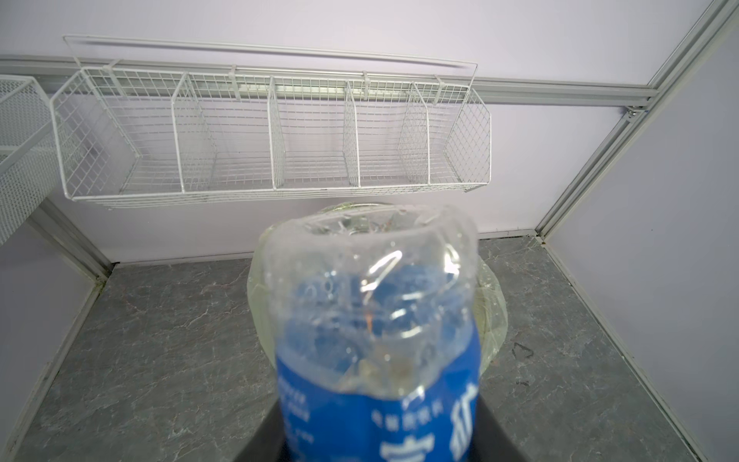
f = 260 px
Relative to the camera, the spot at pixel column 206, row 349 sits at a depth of 49.7 centimeters.
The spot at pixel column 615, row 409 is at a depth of 51.2 centimeters.
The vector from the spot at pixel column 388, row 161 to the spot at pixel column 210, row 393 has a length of 52.3 centimeters.
